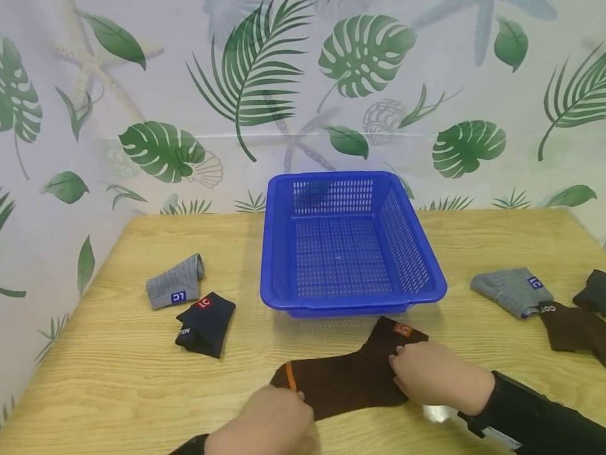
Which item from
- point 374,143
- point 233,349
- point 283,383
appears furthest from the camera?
point 374,143

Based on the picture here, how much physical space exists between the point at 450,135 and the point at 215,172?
18.64 inches

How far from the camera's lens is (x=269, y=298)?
454 mm

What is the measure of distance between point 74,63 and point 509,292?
79.5 cm

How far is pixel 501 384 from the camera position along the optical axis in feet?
1.032

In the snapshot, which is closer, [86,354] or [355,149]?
[86,354]

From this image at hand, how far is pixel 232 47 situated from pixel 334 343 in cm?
52.3

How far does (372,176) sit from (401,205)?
0.107m

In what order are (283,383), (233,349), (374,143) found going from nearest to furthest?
1. (283,383)
2. (233,349)
3. (374,143)

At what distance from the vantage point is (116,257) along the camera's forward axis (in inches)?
26.21

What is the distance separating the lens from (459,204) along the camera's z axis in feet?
2.425

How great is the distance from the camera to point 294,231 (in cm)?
70.1

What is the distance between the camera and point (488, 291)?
21.59 inches

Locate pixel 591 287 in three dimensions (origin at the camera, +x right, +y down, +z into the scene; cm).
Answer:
(50.9, 11.7, 54.7)

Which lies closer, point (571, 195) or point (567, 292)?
point (567, 292)

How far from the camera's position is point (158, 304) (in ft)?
1.858

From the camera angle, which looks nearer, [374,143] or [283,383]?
[283,383]

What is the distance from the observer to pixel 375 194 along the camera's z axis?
2.284 feet

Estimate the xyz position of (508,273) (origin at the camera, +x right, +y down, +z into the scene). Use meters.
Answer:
(0.373, 0.092, 0.573)

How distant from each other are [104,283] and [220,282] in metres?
0.212

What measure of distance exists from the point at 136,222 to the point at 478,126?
2.433 feet

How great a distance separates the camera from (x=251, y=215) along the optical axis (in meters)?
0.749

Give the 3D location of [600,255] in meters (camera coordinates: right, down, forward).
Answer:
(0.589, 0.061, 0.614)
